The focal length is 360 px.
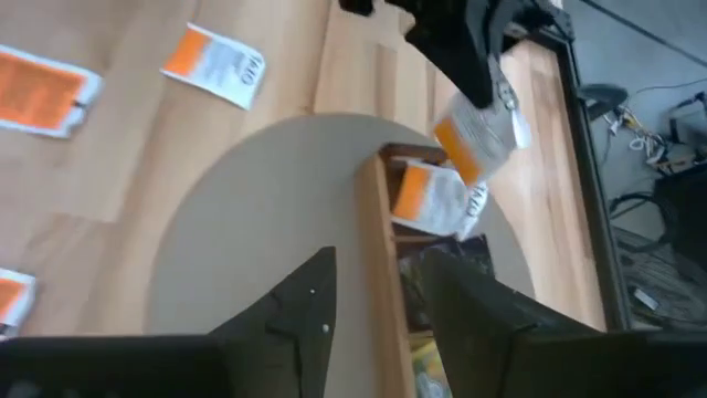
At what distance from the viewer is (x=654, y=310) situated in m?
1.055

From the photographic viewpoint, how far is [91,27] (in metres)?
0.315

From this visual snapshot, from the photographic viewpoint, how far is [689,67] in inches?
109.87

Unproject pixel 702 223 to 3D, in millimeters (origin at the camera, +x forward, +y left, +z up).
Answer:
(1739, -1715, -113)

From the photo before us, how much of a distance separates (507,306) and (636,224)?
2.256 meters

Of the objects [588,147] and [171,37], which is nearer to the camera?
[171,37]

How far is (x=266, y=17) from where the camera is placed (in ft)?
1.282

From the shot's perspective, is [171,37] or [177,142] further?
[171,37]

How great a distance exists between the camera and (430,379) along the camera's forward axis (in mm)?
278

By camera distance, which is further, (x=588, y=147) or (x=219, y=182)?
(x=588, y=147)

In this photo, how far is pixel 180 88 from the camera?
1.068 feet

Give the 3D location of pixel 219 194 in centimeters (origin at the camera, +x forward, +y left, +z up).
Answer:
(30.5, 11.2, 0.6)

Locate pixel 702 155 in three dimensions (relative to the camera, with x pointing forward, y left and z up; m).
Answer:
(2.110, -2.080, 0.268)

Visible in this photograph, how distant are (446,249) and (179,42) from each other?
1.021 feet

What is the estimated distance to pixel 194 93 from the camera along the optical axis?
1.082 feet

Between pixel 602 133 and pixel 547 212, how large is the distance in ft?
6.693

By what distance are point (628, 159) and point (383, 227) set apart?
2363 millimetres

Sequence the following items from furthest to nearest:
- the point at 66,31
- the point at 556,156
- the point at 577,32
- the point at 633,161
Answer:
the point at 577,32 > the point at 633,161 > the point at 556,156 > the point at 66,31

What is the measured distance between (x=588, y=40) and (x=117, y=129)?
290.7 centimetres

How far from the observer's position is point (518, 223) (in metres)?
0.426

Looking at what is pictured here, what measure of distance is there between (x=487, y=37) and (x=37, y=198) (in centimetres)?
34.2

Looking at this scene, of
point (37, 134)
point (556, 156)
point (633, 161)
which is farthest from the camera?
point (633, 161)

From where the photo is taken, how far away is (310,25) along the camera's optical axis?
0.410 metres
